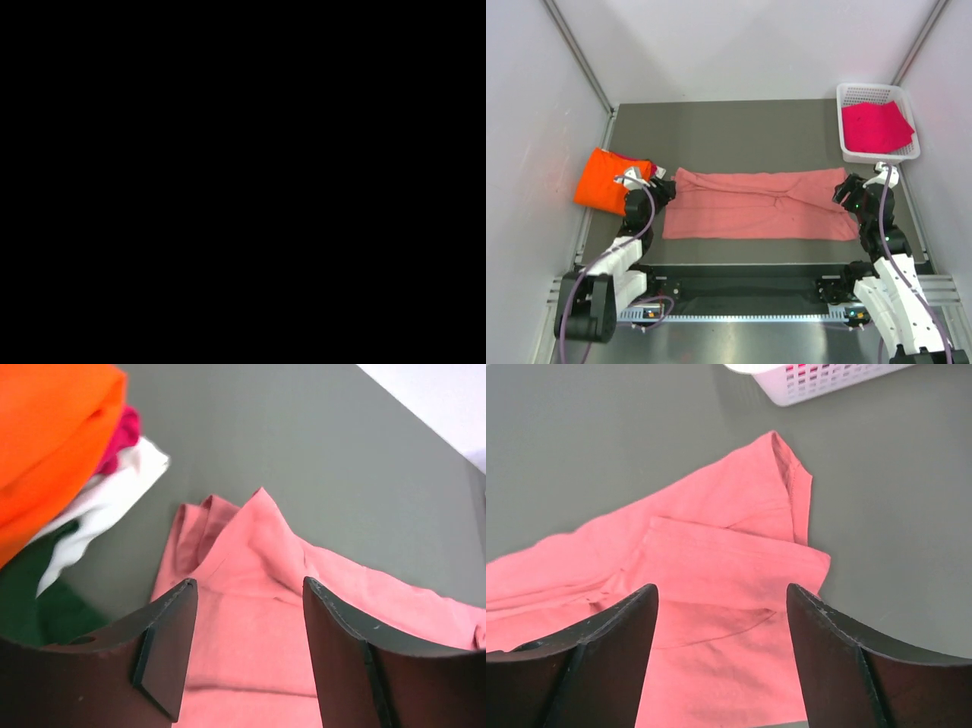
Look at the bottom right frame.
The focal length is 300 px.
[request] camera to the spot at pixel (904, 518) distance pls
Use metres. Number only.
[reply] 0.267
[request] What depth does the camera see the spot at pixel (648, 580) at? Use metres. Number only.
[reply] 0.321
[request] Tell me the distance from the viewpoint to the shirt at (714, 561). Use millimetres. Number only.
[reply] 306
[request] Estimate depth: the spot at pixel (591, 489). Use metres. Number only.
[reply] 0.375
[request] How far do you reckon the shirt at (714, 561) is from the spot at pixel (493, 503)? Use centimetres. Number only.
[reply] 34.9
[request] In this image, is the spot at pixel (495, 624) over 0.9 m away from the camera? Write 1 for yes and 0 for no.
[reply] 0
